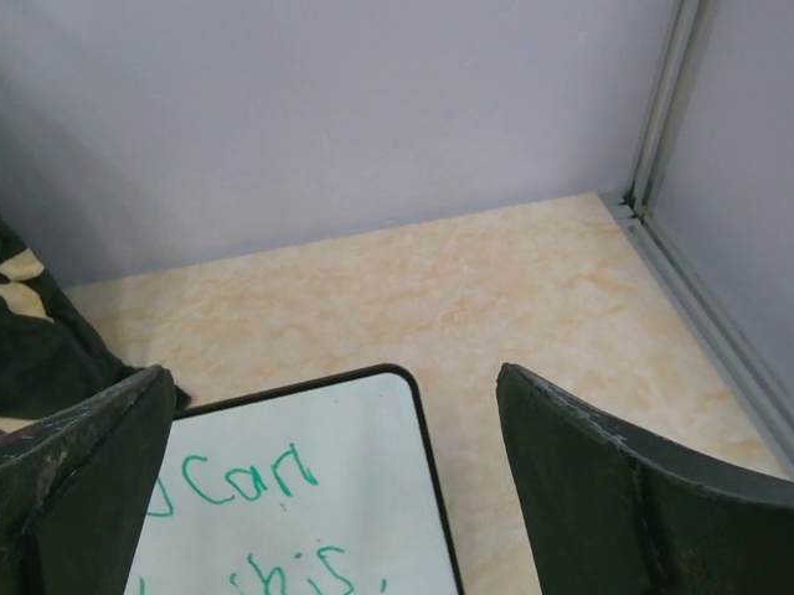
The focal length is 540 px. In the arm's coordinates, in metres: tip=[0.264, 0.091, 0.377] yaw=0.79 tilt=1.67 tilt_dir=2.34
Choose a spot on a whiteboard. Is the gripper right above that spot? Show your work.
Whiteboard: pixel (297, 508)
Going straight down, the gripper lands: below the picture
Gap right in the picture: about -0.072 m
Gap up in the picture: about 0.073 m
Picture right, in the arm's axes = (cos(yaw), sin(yaw)) = (cos(0.79), sin(0.79)) = (0.704, 0.710)
Picture up, in the arm's axes = (-sin(yaw), cos(yaw)) = (-0.710, 0.704)
Move = gap right * picture right + gap up * picture up = -0.072 * (0.704, 0.710) + 0.073 * (-0.710, 0.704) = (-0.103, 0.000) m
Target = tip + move = (0.264, 0.091) + (-0.103, 0.000) = (0.161, 0.091) m
Length of the move = sqrt((-0.103)^2 + 0.000^2) = 0.103 m
Lined up (within 0.02 m)? 0.103 >= 0.02, so no
